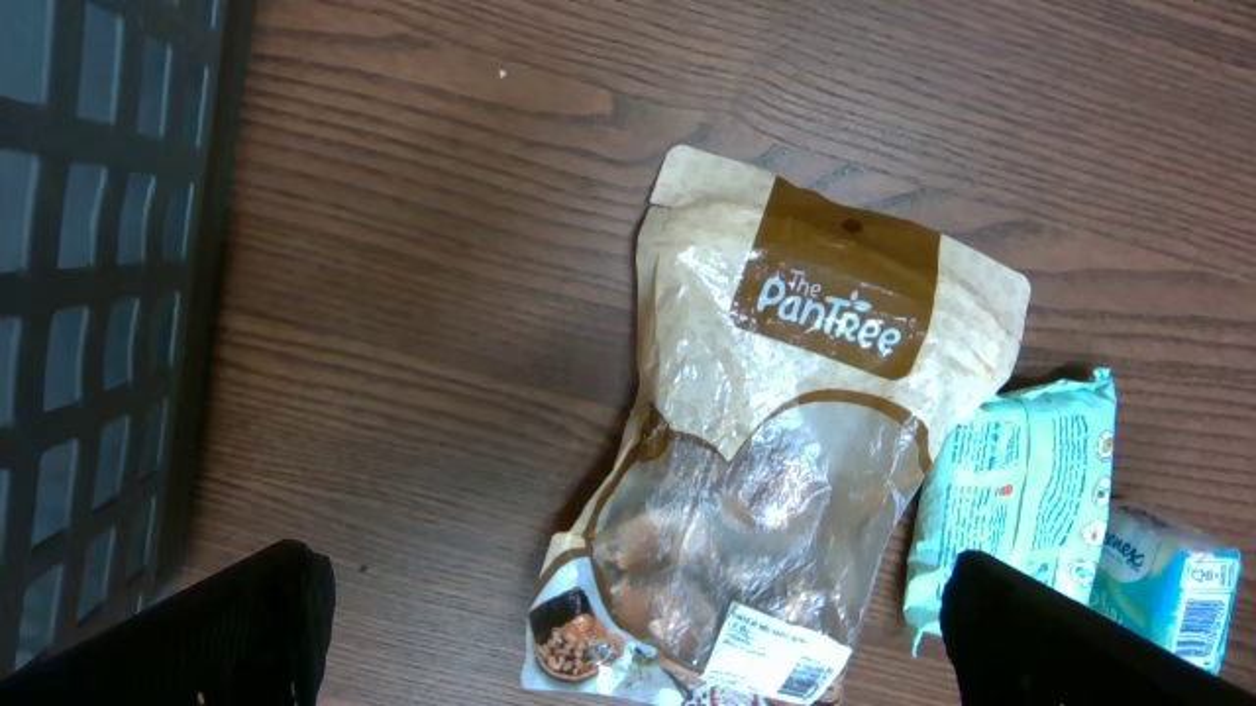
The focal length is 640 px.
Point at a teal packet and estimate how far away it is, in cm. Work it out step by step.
Position in the image: (1017, 481)
Opposite edges: (921, 501), (1106, 522)
Size in the image = √((1106 - 921)² + (522 - 501)²) = 186 px
Physical size ≈ 7.7 cm
Distance from the camera = focal length · physical size / size in the image = 640 · 7.7 / 186 = 26.5 cm
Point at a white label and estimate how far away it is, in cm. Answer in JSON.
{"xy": [774, 659], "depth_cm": 24.8}
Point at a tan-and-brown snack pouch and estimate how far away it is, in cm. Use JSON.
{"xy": [831, 326], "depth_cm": 23.3}
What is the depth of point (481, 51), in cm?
24.5
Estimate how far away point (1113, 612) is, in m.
0.261
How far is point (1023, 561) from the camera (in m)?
0.265
